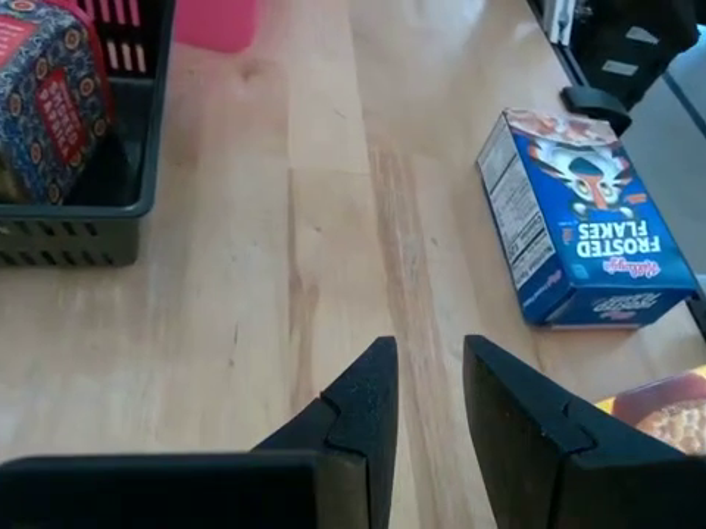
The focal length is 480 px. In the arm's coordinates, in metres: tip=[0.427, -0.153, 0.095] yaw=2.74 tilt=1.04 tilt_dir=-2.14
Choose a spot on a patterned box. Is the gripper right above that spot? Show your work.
Patterned box: at (8, 81)
Going straight down, the gripper lands at: (344, 467)
Gap right in the picture ≈ -0.136 m
Gap up in the picture ≈ 0.095 m
Picture right, in the arm's axes = (cos(yaw), sin(yaw)) = (cos(2.74), sin(2.74)) = (-0.920, 0.391)
Picture up, in the arm's axes = (-sin(yaw), cos(yaw)) = (-0.391, -0.920)
Move = gap right * picture right + gap up * picture up = -0.136 * (-0.920, 0.391) + 0.095 * (-0.391, -0.920) = (0.088, -0.141) m
Goal = tip + move = (0.427, -0.153) + (0.088, -0.141) = (0.515, -0.294) m
Length of the move = sqrt(0.088^2 + (-0.141)^2) = 0.166 m
Lined up (within 0.02 m)? 0.166 >= 0.02, so no
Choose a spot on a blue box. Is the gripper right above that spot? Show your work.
Blue box: at (600, 271)
Going straight down, the gripper lands at: (344, 467)
Gap right in the picture ≈ 0.105 m
Gap up in the picture ≈ 0.080 m
Picture right, in the arm's axes = (cos(yaw), sin(yaw)) = (cos(2.74), sin(2.74)) = (-0.920, 0.391)
Picture up, in the arm's axes = (-sin(yaw), cos(yaw)) = (-0.391, -0.920)
Move = gap right * picture right + gap up * picture up = 0.105 * (-0.920, 0.391) + 0.080 * (-0.391, -0.920) = (-0.128, -0.033) m
Goal = tip + move = (0.427, -0.153) + (-0.128, -0.033) = (0.299, -0.186) m
Length of the move = sqrt((-0.128)^2 + (-0.033)^2) = 0.132 m
Lined up (within 0.02 m)? 0.132 >= 0.02, so no
